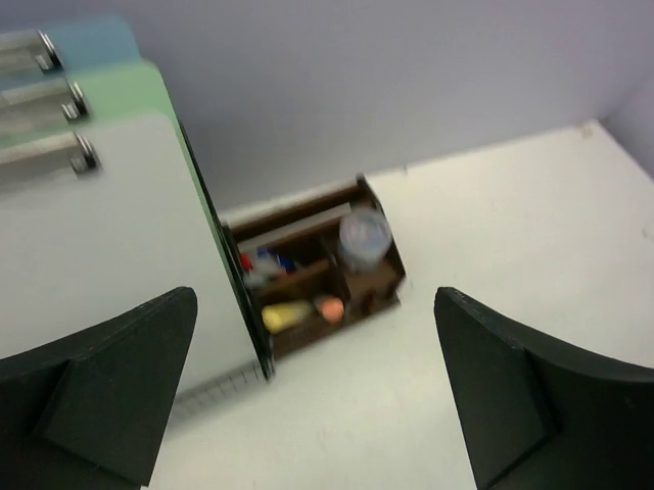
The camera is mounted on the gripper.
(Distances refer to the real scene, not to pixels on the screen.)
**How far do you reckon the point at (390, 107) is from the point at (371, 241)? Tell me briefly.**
That's roughly 22.5 centimeters.

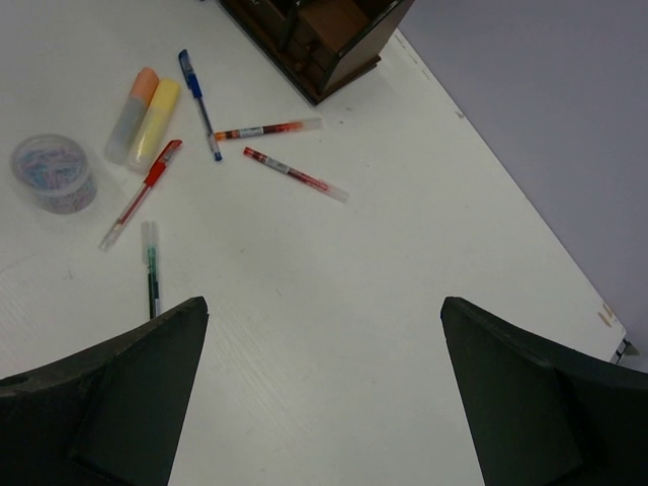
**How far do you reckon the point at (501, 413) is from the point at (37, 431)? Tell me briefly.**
That's roughly 10.0 centimeters.

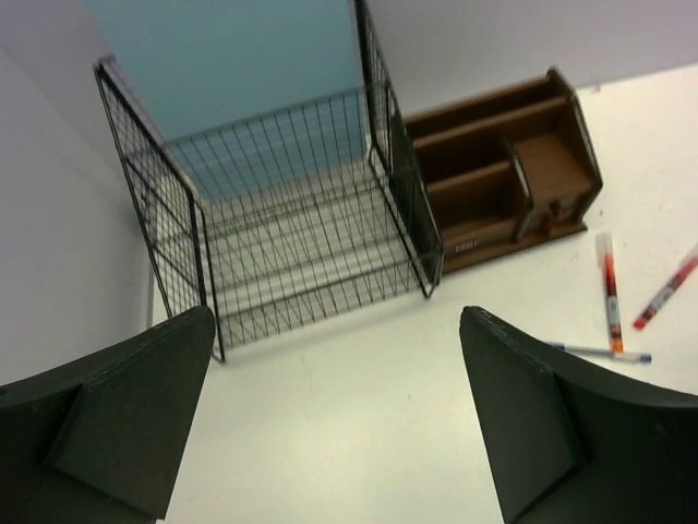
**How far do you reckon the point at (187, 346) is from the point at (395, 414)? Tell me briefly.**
That's roughly 35.0 centimeters.

